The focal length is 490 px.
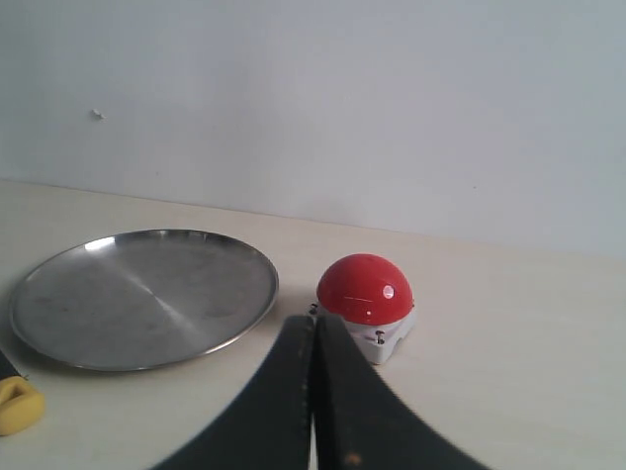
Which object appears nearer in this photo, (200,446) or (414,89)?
(200,446)

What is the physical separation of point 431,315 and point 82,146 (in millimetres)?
562

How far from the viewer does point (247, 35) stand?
0.615 metres

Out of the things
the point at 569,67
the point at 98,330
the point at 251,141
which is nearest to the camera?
the point at 98,330

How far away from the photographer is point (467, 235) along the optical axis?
69.9 cm

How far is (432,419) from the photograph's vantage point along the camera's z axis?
1.298 ft

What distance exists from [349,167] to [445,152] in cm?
13.0

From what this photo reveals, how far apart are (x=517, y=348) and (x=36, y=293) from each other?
18.80 inches

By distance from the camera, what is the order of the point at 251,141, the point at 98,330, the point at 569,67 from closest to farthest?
1. the point at 98,330
2. the point at 569,67
3. the point at 251,141

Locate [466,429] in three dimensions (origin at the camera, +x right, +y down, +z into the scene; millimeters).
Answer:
(119, 151, 388)

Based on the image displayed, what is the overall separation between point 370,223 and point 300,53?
25.7 cm

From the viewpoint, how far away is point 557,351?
1.588ft

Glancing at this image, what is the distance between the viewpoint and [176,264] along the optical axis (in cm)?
56.8

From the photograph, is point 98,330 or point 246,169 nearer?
point 98,330

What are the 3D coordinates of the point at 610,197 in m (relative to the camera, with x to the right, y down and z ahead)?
(0.387, -0.049, 0.640)

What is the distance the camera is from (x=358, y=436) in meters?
0.070

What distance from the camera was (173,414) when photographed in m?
0.383

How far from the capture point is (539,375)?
45.1cm

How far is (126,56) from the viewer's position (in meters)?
0.656

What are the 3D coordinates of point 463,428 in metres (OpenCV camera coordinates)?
(0.117, 0.150, 0.388)

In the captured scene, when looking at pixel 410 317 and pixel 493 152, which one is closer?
pixel 410 317

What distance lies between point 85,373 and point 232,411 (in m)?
0.391

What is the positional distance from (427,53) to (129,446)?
20.34 inches
